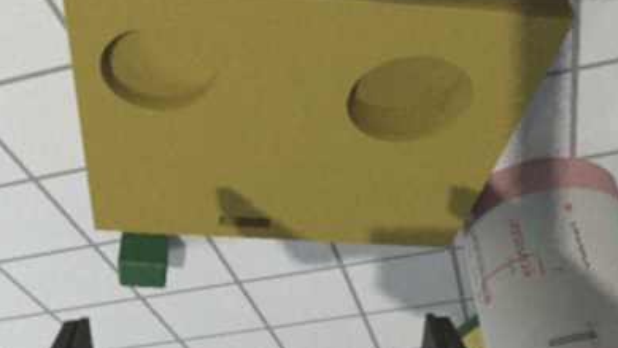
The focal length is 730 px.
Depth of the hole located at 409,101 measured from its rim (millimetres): 15 mm
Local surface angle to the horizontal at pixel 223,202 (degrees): 0°
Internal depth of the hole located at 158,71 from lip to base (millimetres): 6 mm
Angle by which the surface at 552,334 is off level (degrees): 90°
